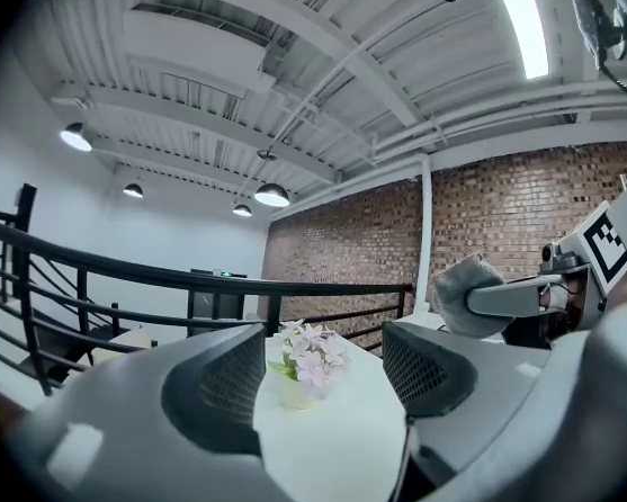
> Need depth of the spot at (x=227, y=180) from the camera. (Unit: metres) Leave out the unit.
3.87
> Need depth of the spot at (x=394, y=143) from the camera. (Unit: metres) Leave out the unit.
1.89
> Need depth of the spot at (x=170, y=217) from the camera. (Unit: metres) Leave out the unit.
4.33
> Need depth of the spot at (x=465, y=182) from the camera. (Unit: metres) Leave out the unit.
1.34
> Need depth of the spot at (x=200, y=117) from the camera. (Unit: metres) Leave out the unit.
1.80
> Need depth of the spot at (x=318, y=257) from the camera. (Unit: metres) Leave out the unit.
3.43
